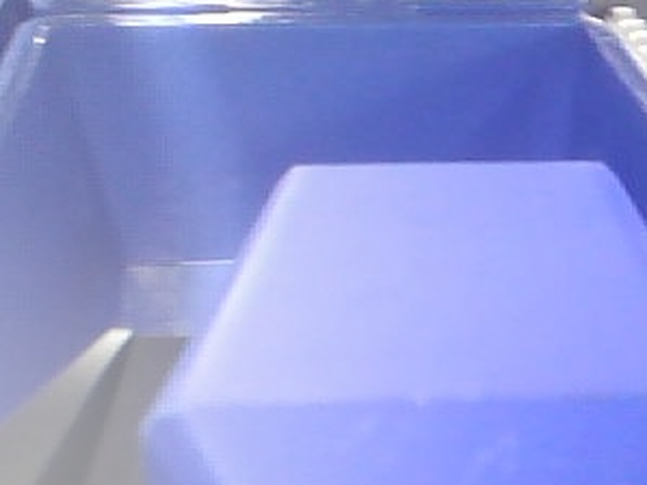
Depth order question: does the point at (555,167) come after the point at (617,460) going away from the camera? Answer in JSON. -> {"value": true}
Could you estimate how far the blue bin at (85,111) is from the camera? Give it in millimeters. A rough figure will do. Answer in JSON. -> {"value_mm": 648}
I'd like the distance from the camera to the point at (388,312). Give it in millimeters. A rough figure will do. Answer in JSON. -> {"value_mm": 91}
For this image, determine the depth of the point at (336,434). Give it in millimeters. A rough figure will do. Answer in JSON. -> {"value_mm": 75}
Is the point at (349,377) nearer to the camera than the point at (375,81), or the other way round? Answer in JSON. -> {"value": "point at (349,377)"}
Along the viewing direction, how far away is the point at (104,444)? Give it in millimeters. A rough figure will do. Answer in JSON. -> {"value_mm": 104}
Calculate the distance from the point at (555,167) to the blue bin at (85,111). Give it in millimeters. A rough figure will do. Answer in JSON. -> {"value_mm": 554}
